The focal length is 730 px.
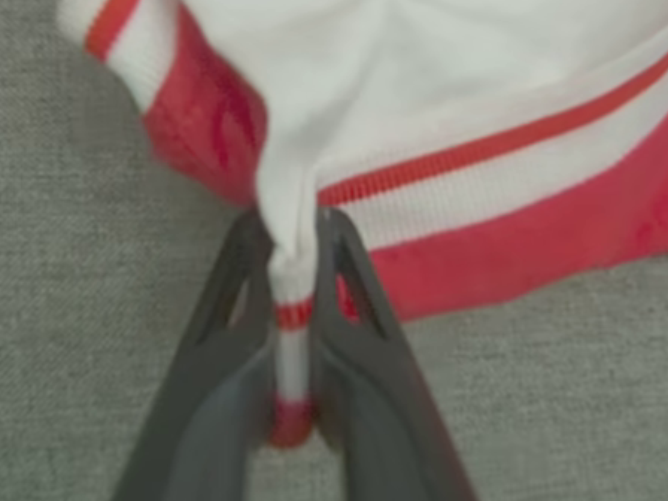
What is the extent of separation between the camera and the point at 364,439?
0.07 metres

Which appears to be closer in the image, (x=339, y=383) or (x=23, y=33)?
(x=339, y=383)

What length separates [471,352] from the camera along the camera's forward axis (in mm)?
148

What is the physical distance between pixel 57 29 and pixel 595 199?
107mm

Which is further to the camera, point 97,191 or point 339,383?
point 97,191

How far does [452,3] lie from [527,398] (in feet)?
0.26

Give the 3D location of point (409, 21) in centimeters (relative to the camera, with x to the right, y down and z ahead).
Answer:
(1.3, -4.0, 12.6)

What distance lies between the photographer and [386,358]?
79 millimetres

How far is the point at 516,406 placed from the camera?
150 millimetres

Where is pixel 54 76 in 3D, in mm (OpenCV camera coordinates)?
(-51, -32, 127)

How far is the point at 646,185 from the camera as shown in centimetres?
15.6

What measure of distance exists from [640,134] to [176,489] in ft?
0.40

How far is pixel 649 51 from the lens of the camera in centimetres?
14.7

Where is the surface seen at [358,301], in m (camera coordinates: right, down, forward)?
(0.003, 0.006, 0.091)

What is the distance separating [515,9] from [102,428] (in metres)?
0.11

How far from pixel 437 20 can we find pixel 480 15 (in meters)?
0.01

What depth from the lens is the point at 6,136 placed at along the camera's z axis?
0.12 meters

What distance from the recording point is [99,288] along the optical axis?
0.418 ft

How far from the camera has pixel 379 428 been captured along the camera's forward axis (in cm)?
7.2

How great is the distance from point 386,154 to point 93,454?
73 mm
